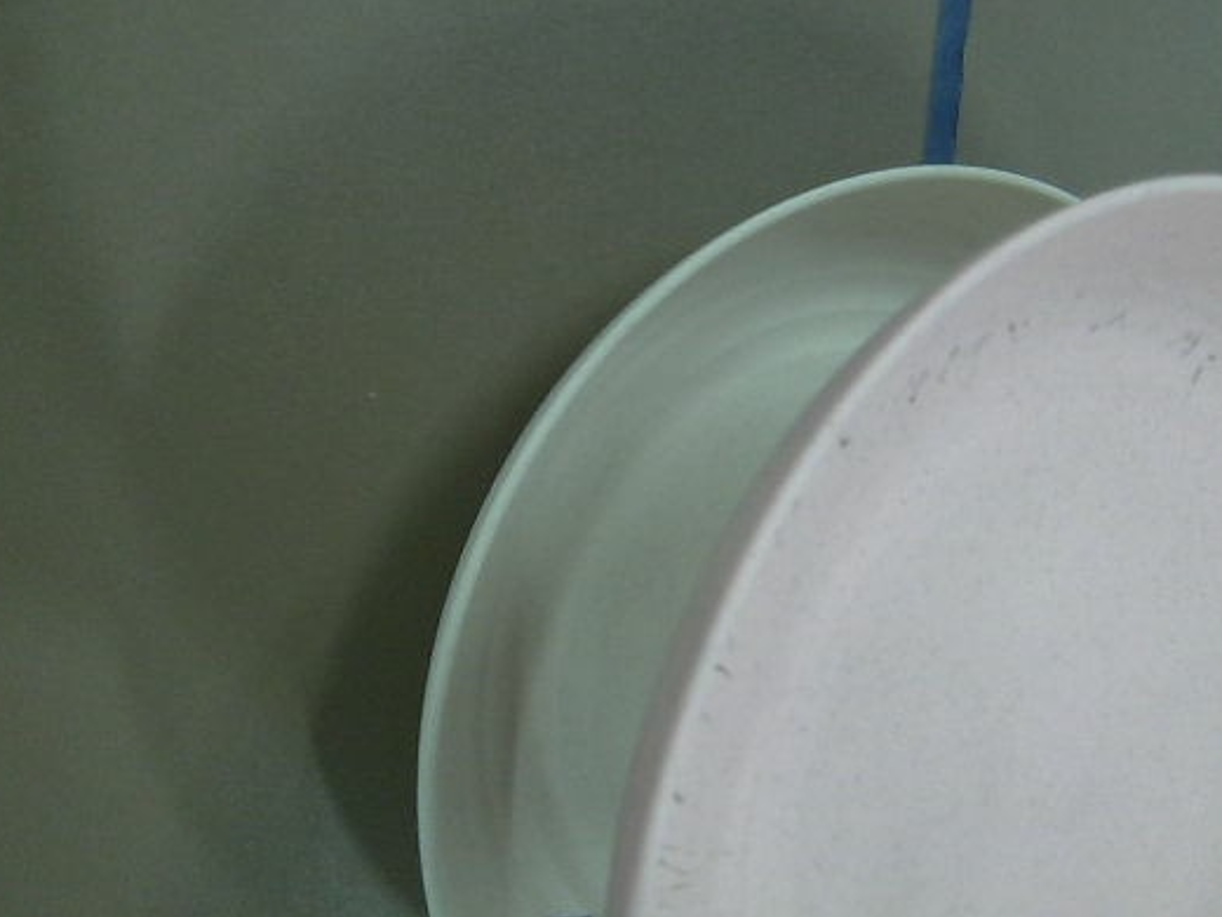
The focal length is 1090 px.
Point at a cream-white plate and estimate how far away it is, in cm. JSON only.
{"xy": [602, 605], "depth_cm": 21.9}
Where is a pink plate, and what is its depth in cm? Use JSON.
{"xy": [1002, 628], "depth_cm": 19.3}
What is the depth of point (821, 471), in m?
0.17
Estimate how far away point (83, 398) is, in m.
0.18
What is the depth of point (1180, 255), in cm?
18.3
